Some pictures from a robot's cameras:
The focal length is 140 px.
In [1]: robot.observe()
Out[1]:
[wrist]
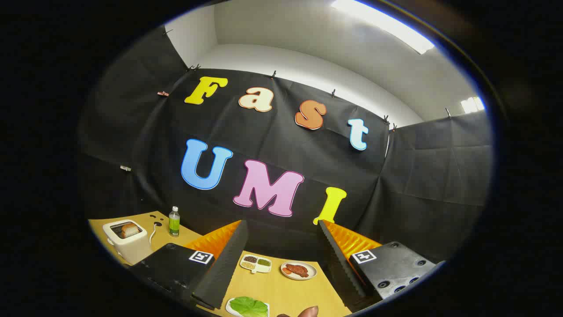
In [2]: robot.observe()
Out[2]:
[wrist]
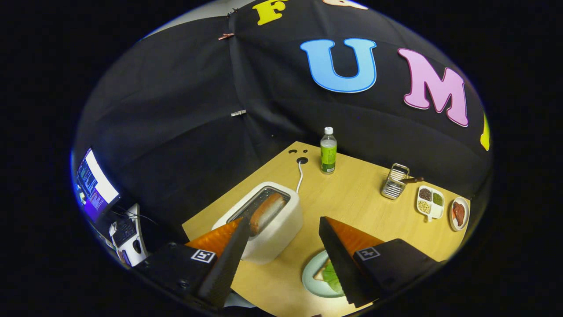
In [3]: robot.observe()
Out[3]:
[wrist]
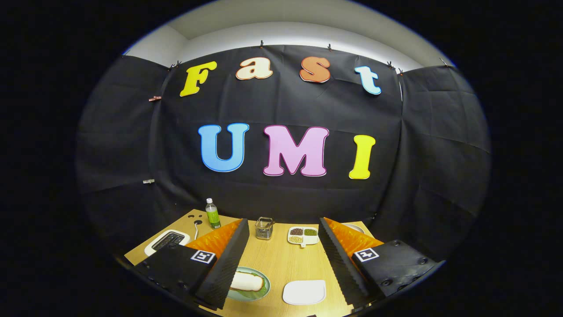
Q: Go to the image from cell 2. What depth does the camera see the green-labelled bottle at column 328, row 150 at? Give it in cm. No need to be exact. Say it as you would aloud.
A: Fifty centimetres.
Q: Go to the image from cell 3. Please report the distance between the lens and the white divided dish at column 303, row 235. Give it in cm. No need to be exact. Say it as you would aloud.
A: Sixty-three centimetres.
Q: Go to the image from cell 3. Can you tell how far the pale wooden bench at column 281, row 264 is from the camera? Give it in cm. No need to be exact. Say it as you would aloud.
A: Forty-four centimetres.
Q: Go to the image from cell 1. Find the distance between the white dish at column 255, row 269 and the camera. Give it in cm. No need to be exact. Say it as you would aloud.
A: Fifty centimetres.
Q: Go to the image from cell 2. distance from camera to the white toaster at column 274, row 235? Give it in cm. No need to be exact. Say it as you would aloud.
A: Twenty-five centimetres.
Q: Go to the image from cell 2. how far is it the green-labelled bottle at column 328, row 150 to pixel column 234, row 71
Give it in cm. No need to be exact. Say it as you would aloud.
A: Eighty-four centimetres.
